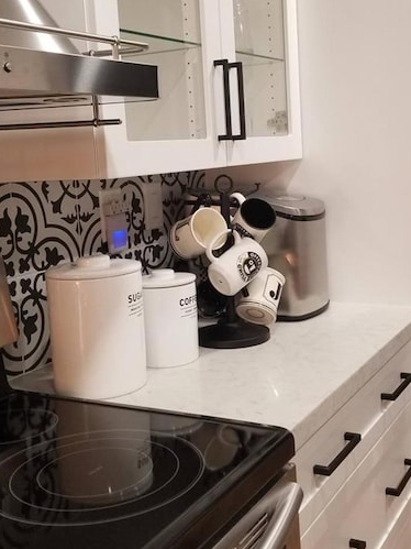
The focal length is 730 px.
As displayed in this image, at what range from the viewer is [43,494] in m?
0.96

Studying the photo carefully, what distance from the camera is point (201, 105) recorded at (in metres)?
1.46

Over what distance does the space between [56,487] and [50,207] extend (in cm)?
67

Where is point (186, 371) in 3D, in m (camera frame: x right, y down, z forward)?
(-0.04, 0.19, 1.44)

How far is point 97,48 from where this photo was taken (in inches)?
47.4

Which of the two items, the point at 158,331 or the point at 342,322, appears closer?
the point at 158,331

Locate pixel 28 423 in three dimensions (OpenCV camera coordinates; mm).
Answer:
(-290, 241, 1222)

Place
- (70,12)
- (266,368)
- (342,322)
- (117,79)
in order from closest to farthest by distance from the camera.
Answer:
(117,79), (70,12), (266,368), (342,322)

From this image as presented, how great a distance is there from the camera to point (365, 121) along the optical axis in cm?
180

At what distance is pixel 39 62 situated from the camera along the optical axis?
0.88 m

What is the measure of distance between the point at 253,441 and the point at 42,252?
63cm

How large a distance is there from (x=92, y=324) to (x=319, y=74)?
946mm

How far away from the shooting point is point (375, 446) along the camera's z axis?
1503mm

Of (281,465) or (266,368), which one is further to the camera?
(266,368)

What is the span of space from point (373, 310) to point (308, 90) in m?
0.58

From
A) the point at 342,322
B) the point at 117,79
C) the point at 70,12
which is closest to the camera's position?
the point at 117,79

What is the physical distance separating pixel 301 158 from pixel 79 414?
3.15 feet

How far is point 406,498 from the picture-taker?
5.64ft

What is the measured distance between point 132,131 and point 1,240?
0.34 metres

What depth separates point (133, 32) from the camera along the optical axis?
4.30 ft

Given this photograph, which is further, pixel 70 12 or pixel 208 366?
pixel 208 366

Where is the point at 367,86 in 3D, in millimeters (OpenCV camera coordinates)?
(400, -463, 1777)

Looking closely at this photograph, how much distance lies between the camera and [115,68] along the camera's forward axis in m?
0.99
